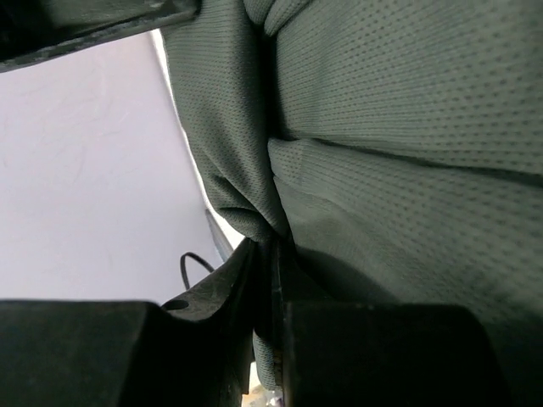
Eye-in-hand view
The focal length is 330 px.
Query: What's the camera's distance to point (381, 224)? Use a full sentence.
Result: In this image, the depth of point (381, 224) is roughly 70 millimeters.
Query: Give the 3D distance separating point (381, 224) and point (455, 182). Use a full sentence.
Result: The straight-line distance between point (381, 224) and point (455, 182) is 19 millimeters.
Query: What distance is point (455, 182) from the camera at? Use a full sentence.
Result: Point (455, 182) appears at a camera distance of 54 millimeters.
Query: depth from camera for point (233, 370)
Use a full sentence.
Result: The estimated depth of point (233, 370) from the camera is 72 millimeters.
